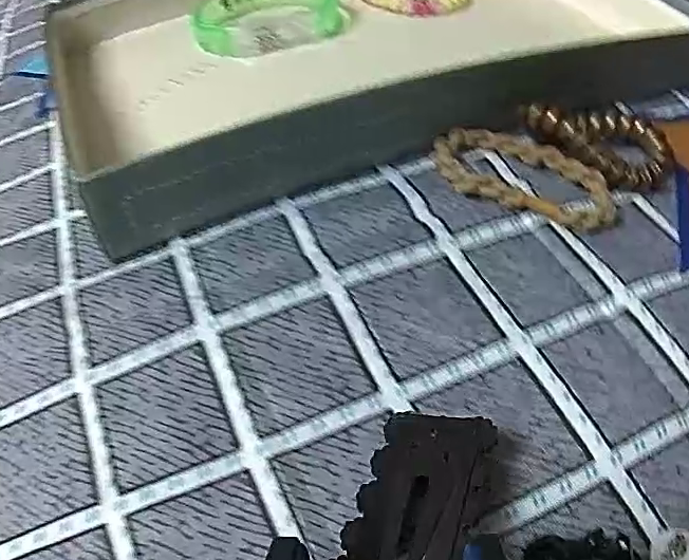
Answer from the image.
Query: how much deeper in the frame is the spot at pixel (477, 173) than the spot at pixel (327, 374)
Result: 4.4 centimeters
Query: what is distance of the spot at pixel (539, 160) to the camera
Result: 23.0 centimeters
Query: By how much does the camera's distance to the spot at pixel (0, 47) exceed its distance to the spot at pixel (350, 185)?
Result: 15.6 centimeters
